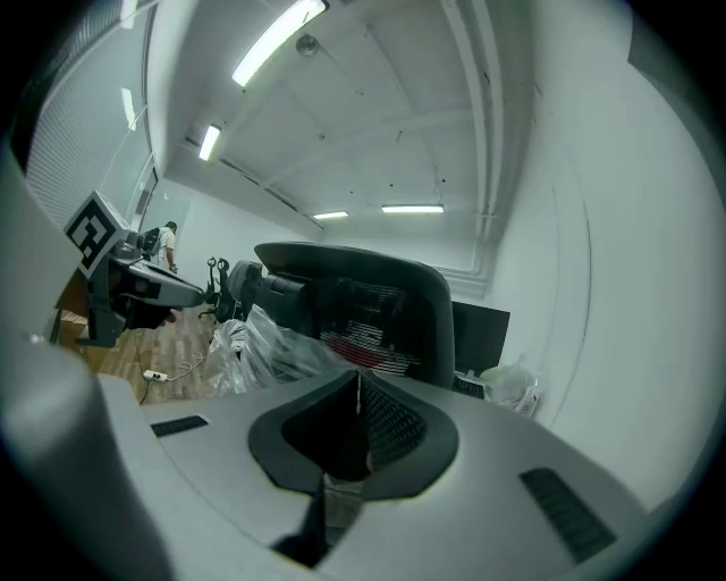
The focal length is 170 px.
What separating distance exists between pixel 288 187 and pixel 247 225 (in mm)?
1518

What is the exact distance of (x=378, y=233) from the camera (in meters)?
4.737

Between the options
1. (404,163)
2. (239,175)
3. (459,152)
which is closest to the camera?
(459,152)

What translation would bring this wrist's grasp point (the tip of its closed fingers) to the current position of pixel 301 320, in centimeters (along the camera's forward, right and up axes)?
(4.0, -4.9, 2.4)

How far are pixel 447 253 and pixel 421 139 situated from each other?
99.70 inches

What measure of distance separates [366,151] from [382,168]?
47.8 cm

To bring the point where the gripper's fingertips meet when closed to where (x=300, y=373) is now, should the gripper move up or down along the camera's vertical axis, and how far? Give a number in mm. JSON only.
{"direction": "down", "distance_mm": 26}

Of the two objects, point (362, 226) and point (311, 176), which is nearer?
point (311, 176)

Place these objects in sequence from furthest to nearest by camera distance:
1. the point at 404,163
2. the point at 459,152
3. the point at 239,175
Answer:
the point at 239,175 → the point at 404,163 → the point at 459,152

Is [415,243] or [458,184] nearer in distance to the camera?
[458,184]

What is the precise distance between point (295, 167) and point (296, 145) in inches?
22.30

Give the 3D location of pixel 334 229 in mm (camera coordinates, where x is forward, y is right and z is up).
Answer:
(5621, -1038, 2000)

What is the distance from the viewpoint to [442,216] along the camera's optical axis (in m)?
3.768

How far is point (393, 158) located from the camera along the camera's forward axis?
99.60 inches

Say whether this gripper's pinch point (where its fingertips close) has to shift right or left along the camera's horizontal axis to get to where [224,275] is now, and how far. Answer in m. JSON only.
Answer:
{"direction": "left", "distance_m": 1.886}

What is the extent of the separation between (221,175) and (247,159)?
0.918 meters

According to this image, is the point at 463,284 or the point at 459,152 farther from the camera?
the point at 463,284

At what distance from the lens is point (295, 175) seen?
3.512 m

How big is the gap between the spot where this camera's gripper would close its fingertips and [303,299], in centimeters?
7.7

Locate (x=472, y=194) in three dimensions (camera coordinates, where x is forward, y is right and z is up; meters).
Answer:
(2.811, 2.123, 1.851)

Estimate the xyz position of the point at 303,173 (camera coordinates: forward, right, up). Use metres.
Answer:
(3.408, -1.410, 2.668)

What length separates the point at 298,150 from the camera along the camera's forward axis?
2.695 meters

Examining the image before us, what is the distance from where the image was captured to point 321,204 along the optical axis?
4835 millimetres

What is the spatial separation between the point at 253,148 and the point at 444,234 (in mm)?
4682

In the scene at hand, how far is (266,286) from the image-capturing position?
161 millimetres

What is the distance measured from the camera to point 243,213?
12.530 ft

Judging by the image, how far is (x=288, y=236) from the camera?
5.005 m
